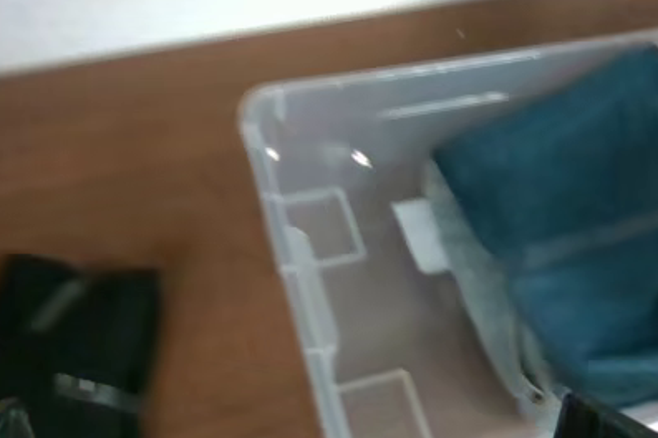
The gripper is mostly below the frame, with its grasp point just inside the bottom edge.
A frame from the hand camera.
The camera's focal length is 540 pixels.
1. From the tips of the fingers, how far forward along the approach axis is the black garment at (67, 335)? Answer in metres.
0.228
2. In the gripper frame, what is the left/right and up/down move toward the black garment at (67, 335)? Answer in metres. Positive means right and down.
(-0.158, 0.151)
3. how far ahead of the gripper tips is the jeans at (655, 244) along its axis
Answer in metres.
0.261
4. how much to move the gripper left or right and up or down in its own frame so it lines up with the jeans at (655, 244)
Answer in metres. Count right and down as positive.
(0.249, 0.097)
